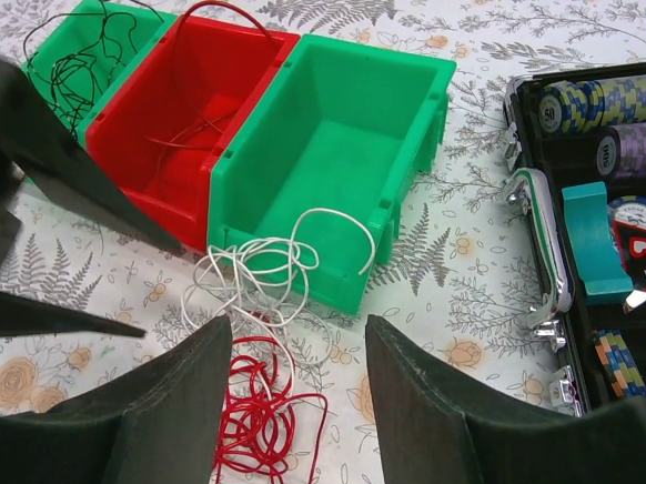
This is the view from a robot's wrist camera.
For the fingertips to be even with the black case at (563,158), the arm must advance 19 centimeters.
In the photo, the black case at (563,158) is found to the right of the gripper.
